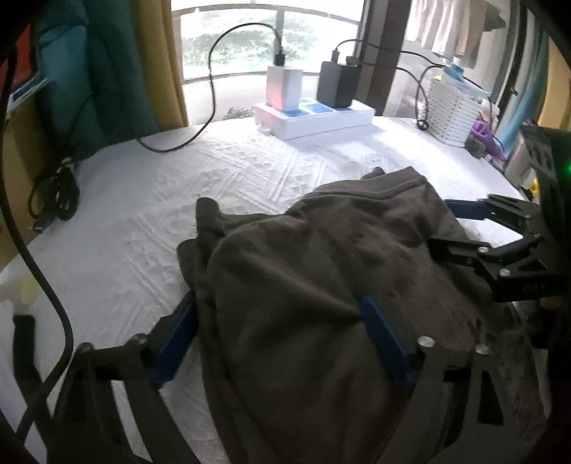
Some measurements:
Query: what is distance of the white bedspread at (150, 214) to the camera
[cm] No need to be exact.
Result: 15
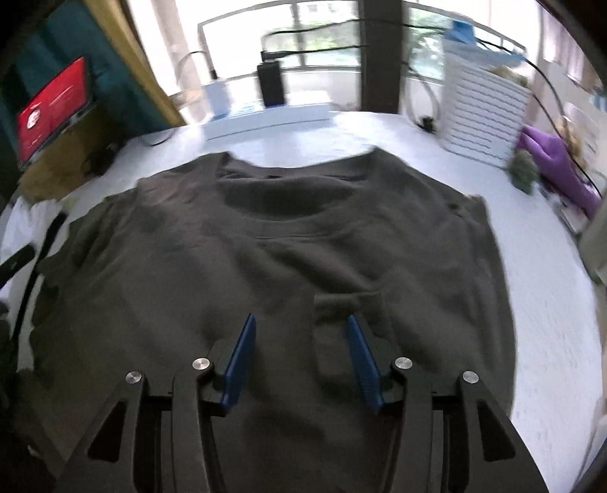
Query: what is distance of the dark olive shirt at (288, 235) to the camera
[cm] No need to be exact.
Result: 16
